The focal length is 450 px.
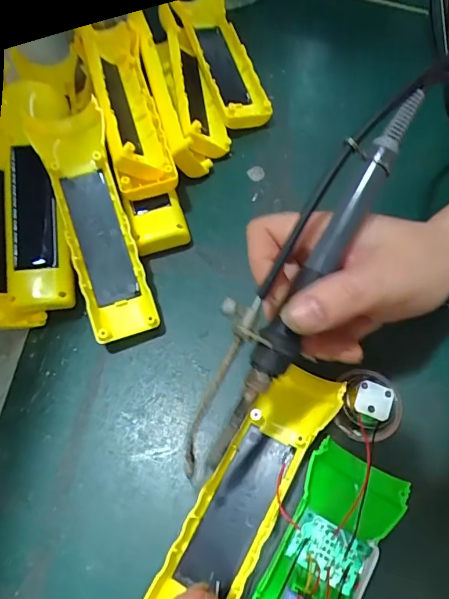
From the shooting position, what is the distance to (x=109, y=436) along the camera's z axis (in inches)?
11.14

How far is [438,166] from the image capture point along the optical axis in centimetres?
35.2

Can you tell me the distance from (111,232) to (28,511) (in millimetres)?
183

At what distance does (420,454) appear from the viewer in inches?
10.83

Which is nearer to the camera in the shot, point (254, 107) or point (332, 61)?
point (254, 107)

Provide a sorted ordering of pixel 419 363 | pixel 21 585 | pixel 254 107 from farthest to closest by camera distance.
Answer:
pixel 254 107 → pixel 419 363 → pixel 21 585

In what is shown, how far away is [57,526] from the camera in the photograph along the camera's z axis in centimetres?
26.5

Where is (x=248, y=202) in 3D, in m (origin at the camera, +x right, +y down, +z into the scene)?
(0.019, -0.077, 0.357)

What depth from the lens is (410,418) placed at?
11.08 inches

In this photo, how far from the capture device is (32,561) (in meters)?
0.256

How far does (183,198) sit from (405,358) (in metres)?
0.201

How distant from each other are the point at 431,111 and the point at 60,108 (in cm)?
26.1

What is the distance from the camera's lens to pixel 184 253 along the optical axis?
33.6cm

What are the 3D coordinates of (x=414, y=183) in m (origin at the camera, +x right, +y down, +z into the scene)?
(0.153, -0.093, 0.360)

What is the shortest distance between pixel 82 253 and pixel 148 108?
0.131 metres

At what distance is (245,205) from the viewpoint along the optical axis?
0.356 metres

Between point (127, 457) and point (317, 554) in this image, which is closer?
point (317, 554)

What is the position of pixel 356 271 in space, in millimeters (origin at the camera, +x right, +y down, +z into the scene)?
(59, -12, 200)

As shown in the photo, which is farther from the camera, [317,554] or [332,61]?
[332,61]

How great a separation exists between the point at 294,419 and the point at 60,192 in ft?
0.703

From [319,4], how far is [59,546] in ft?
1.928

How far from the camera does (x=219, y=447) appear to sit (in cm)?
21.4

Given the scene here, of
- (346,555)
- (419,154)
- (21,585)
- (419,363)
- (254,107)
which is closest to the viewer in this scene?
(346,555)
